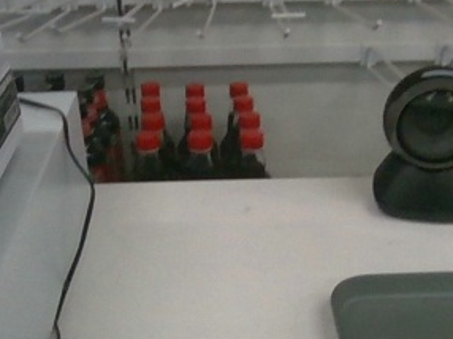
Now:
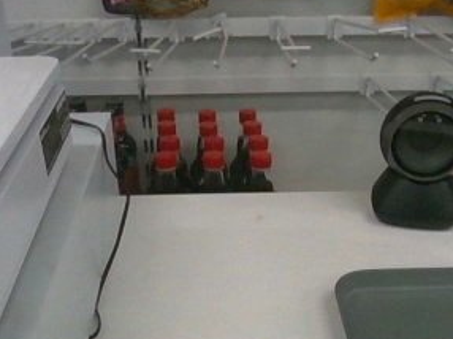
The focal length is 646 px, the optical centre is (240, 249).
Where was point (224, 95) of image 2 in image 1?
[213, 68]
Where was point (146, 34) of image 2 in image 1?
[127, 0]
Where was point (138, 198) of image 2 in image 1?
[111, 188]
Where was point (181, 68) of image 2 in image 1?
[165, 38]
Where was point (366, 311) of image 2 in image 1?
[367, 323]
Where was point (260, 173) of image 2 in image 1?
[251, 154]
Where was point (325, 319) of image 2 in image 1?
[320, 332]
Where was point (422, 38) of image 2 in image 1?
[429, 4]
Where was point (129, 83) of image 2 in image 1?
[109, 54]
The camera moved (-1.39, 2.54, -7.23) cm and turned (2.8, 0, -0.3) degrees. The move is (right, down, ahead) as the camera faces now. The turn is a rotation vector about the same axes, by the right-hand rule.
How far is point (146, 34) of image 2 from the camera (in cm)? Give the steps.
Match in image 1: (127, 0)
Lens distortion: small
Corrected for the turn = (127, 0) rotated by (-2.8, 0, 0.3) degrees = (130, 35)
Disparity in x = 130 - 146 = -16 px
Pixels from centre = 130 - 240 = -110 px
Depth = (focal length * move right - pixels from centre * move ahead) / disparity = (646 * (-1.39) - (-110) * (-7.23)) / (-16) = (-897.94 - 795.3) / (-16) = -1693.24 / (-16) = 105.8 cm
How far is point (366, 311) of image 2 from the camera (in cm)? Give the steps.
Match in image 1: (367, 323)
Lens distortion: small
Corrected for the turn = (367, 323) rotated by (-2.8, 0, 0.3) degrees = (367, 356)
Disparity in y = 356 - 311 = 45 px
Pixels from centre = 356 - 249 = 107 px
Depth = (focal length * move down - pixels from centre * move ahead) / disparity = (646 * 2.54 - 107 * (-7.23)) / 45 = (1640.84 - (-773.61)) / 45 = 2414.45 / 45 = 53.7 cm
